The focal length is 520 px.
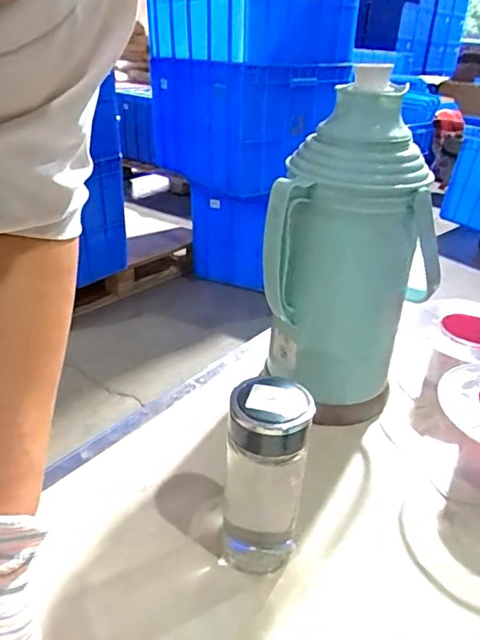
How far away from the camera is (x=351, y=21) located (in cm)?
158.7

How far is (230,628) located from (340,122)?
480 millimetres

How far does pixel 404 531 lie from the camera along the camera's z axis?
1.672 ft

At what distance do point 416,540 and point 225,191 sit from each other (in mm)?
1546

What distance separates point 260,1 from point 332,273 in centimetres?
146.3

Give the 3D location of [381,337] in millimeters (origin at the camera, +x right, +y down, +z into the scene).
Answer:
(166, 21, 605)

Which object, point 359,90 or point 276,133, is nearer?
point 359,90

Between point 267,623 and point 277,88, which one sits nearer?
point 267,623

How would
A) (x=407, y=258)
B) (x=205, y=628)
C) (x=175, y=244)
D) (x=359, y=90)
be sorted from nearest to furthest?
(x=205, y=628)
(x=359, y=90)
(x=407, y=258)
(x=175, y=244)

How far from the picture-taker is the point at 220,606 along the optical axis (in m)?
0.433

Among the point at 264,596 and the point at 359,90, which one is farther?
the point at 359,90

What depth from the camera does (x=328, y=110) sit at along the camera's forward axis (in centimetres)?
163.0

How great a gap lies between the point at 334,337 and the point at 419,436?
16.8cm

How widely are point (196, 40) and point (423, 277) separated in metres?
1.625

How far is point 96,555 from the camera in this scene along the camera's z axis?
0.471 m

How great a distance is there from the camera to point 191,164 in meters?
1.942

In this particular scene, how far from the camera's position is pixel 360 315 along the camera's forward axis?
594 millimetres

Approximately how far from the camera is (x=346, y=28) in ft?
5.200

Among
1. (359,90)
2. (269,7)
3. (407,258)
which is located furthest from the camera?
(269,7)

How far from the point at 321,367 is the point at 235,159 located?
4.541 feet

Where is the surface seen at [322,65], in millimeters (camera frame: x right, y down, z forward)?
(264, -813, 1626)

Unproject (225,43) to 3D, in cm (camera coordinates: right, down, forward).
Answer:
(-5.0, -97.7, 180.3)

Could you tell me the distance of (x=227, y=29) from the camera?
5.783 ft
